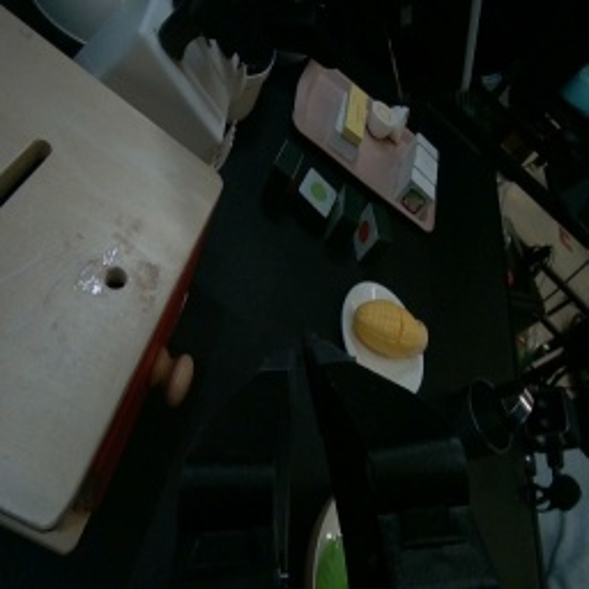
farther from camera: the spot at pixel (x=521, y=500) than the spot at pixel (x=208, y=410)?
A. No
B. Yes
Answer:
B.
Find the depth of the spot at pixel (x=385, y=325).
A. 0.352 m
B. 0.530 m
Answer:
A.
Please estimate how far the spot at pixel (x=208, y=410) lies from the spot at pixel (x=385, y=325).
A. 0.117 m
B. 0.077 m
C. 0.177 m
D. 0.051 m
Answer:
C.
